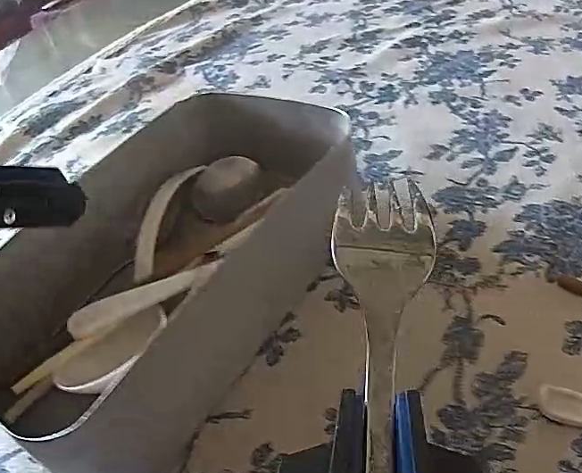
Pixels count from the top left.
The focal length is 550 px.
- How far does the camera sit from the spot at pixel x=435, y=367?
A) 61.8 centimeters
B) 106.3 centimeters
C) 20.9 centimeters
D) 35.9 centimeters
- C
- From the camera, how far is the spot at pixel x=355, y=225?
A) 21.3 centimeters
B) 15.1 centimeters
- B
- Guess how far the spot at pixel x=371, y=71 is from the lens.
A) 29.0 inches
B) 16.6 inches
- B
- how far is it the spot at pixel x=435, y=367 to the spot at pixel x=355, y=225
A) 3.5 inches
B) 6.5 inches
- A
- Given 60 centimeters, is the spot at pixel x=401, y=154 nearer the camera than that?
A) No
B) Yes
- B
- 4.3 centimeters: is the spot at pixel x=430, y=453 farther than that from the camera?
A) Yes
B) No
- A
